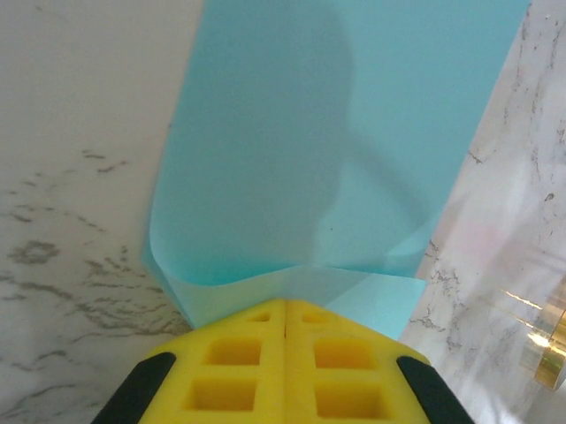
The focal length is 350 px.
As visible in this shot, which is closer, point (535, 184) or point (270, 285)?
point (270, 285)

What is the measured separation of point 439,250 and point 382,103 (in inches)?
3.02

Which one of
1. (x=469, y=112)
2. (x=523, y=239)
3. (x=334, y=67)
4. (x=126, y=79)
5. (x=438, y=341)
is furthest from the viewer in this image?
(x=523, y=239)

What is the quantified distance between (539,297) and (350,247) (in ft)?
0.934

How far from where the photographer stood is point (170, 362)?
60mm

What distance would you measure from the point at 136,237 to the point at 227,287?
24 mm

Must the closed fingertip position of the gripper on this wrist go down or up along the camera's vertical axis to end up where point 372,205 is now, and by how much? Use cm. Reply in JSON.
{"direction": "up", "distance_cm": 3.1}

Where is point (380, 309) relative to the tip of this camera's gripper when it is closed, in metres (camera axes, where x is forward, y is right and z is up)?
(0.028, 0.034, -0.006)

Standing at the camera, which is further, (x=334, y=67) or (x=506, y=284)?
(x=506, y=284)

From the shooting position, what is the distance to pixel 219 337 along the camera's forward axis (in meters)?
0.069

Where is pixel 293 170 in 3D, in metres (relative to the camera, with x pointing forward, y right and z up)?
(0.078, 0.003, 0.009)

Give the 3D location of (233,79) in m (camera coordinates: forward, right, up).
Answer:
(0.063, -0.009, 0.024)

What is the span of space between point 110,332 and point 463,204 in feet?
0.433

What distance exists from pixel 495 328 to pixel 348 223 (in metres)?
0.205

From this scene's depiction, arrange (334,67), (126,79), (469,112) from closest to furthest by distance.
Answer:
(126,79), (334,67), (469,112)

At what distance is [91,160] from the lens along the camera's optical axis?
0.174 ft

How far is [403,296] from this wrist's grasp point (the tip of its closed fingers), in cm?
5.8

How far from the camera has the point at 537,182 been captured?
187 mm

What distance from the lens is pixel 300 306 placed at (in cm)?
8.4

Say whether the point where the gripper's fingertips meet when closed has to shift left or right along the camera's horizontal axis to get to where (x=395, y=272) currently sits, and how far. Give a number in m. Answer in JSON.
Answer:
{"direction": "right", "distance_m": 0.040}

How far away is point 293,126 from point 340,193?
0.025 metres

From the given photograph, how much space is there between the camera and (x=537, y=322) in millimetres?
323

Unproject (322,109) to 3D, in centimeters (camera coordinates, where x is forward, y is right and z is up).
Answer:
(7.8, 0.9, 2.3)

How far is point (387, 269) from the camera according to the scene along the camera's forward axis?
0.119m

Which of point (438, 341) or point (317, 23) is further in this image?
point (438, 341)

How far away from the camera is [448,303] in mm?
165

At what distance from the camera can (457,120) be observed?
115 millimetres
